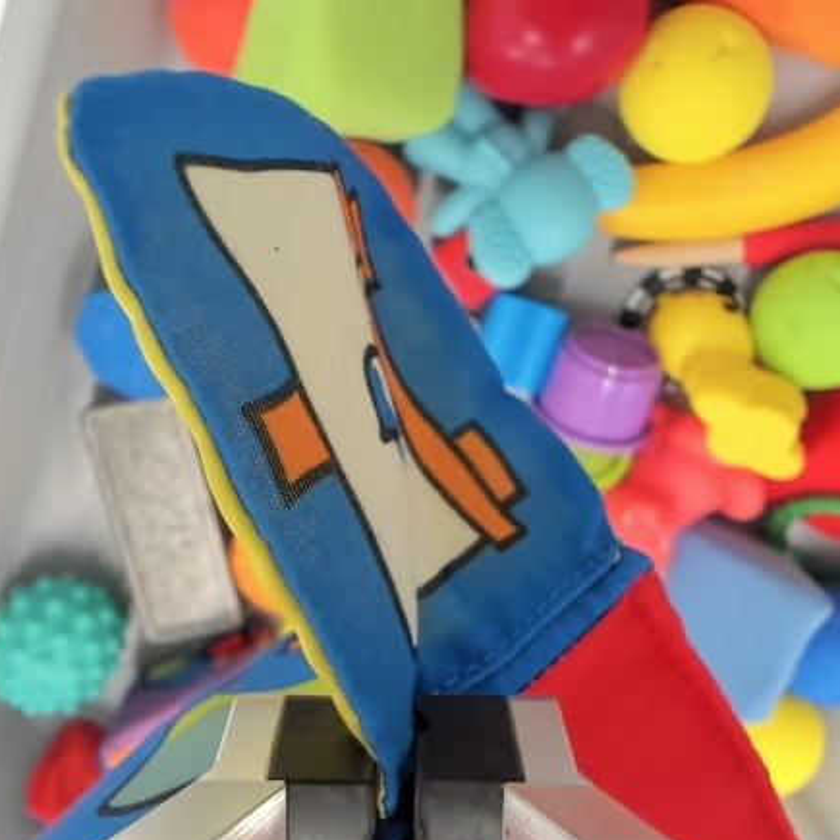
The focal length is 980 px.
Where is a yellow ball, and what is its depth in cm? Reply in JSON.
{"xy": [698, 85], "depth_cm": 40.1}
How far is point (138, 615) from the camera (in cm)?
51.7
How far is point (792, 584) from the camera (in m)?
0.45
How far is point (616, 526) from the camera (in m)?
0.45
